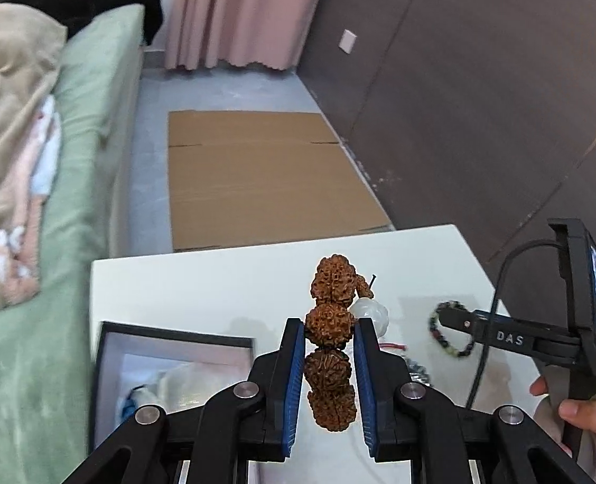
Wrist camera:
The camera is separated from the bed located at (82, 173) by 34.3 cm.
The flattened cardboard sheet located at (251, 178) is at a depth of 104.6 cm.
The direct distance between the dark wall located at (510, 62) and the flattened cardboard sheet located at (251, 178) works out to 84.0 cm.
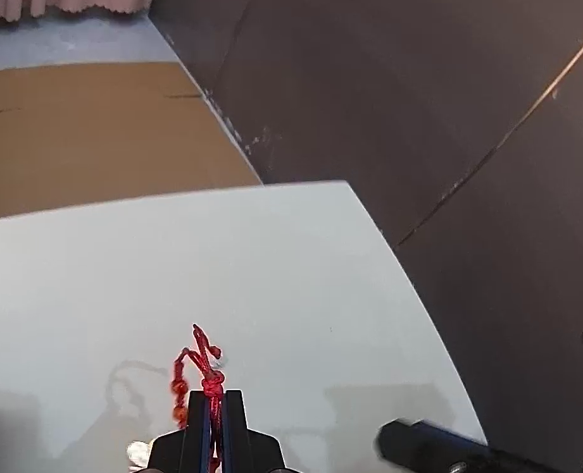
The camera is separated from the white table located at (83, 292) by 19.1 cm.
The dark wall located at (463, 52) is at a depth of 57.0 cm.
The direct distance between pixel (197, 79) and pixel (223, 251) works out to 114.5 cm.
